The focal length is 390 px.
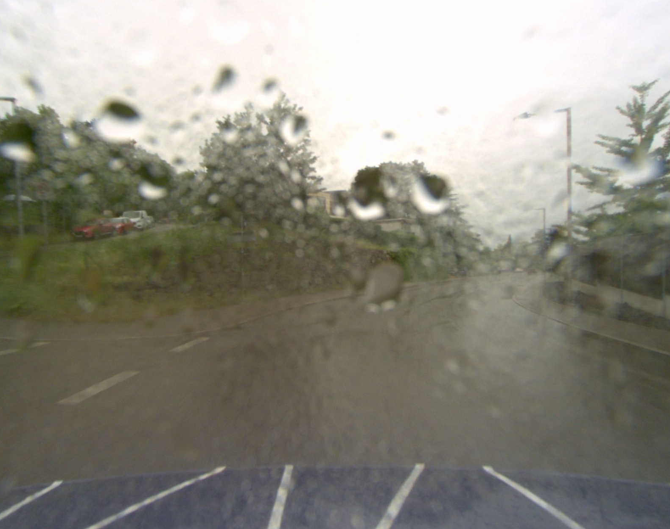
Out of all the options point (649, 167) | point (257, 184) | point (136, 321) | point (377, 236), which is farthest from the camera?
point (377, 236)

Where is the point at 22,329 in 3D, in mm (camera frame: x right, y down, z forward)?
(-7205, 1486, 8017)

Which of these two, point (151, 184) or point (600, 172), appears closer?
point (600, 172)

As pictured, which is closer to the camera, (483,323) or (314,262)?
(483,323)

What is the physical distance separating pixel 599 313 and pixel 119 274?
16952mm

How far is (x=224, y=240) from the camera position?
1698 centimetres

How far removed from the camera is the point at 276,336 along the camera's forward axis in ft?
30.6

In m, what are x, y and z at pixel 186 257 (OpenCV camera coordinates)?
(-5.88, -0.27, 14.45)

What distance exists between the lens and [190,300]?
500 inches

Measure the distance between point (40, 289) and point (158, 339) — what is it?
4359mm

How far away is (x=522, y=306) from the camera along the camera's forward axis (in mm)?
19432

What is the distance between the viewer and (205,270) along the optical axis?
14298mm

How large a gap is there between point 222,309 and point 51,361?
24.8 feet

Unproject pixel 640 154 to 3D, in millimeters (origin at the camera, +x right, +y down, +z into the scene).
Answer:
(13583, -4943, 19440)

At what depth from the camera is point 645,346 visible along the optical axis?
9.50 metres

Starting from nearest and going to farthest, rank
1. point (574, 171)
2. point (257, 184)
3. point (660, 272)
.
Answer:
point (660, 272), point (574, 171), point (257, 184)

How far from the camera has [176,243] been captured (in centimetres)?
1471

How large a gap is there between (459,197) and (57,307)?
7020 cm

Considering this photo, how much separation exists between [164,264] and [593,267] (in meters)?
19.4

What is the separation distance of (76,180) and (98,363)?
2740 centimetres

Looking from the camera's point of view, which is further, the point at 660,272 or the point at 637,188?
the point at 637,188

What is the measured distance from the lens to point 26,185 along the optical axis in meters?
29.9

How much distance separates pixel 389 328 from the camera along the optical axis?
37.9ft
